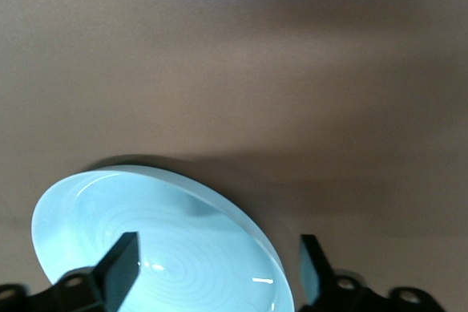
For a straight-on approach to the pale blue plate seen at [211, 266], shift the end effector 10 mm to the left and 37 mm down.
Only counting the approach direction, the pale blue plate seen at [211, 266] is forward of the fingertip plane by 43 mm.
